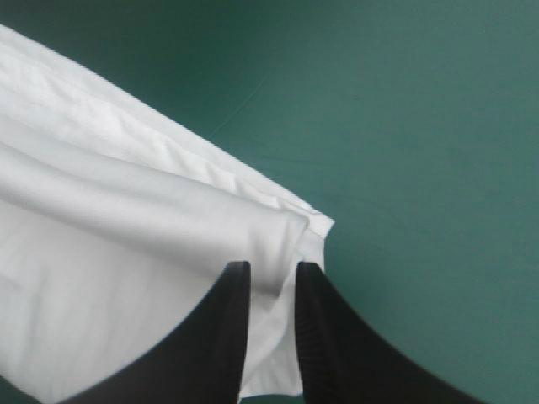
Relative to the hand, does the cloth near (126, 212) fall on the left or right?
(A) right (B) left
(B)
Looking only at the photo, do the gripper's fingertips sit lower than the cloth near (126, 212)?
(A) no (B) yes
(B)
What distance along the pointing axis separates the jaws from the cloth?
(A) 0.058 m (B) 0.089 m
(B)
